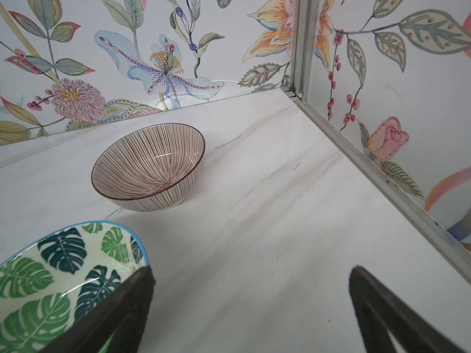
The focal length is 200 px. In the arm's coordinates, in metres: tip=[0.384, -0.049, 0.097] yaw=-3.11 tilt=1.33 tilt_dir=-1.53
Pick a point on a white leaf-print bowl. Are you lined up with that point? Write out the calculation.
White leaf-print bowl: at (56, 279)
Where the gripper would land if lowered straight down: (254, 329)
Error right in the picture ≈ -0.157 m
Error up in the picture ≈ 0.030 m
Picture right, in the arm's axes = (cos(yaw), sin(yaw)) = (cos(-3.11), sin(-3.11)) = (-1.000, -0.032)
Picture up, in the arm's axes = (-sin(yaw), cos(yaw)) = (0.032, -1.000)
Move = error right × picture right + error up × picture up = -0.157 × (-1.000, -0.032) + 0.030 × (0.032, -1.000) = (0.158, -0.025) m
Target = tip + move = (0.384, -0.049) + (0.158, -0.025) = (0.542, -0.074) m
Distance to move = √(0.158² + (-0.025)²) = 0.160 m
Lined up (within 0.02 m)? 0.160 ≥ 0.02, so no
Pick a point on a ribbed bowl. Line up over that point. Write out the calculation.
Ribbed bowl: at (146, 170)
Where the gripper would land if lowered straight down: (254, 329)
Error right in the picture ≈ -0.128 m
Error up in the picture ≈ 0.149 m
Picture right, in the arm's axes = (cos(yaw), sin(yaw)) = (cos(-3.11), sin(-3.11)) = (-1.000, -0.032)
Picture up, in the arm's axes = (-sin(yaw), cos(yaw)) = (0.032, -1.000)
Move = error right × picture right + error up × picture up = -0.128 × (-1.000, -0.032) + 0.149 × (0.032, -1.000) = (0.133, -0.145) m
Target = tip + move = (0.384, -0.049) + (0.133, -0.145) = (0.517, -0.194) m
Distance to move = √(0.133² + (-0.145)²) = 0.197 m
Lined up already (within 0.02 m)? 0.197 ≥ 0.02, so no
